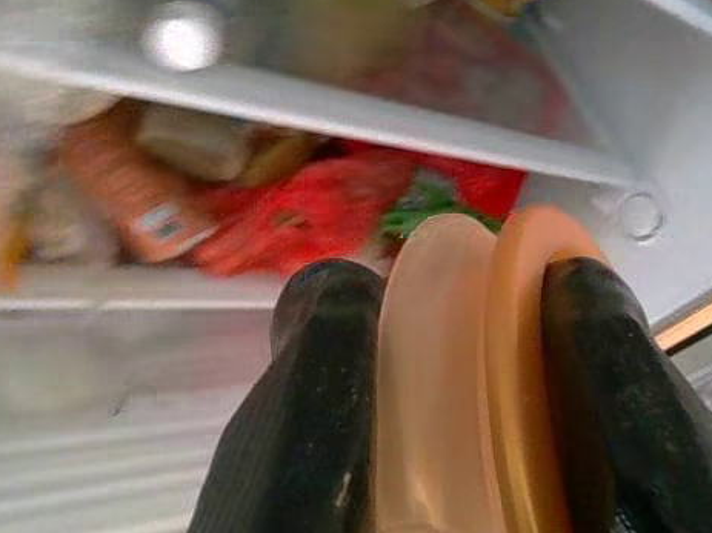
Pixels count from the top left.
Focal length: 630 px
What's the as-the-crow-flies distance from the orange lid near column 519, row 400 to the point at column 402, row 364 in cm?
1.6
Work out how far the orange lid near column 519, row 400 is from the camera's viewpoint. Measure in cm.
6.8
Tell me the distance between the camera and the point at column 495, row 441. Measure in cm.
6.6
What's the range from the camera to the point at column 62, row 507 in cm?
63.4
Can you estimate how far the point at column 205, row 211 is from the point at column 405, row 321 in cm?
43.3
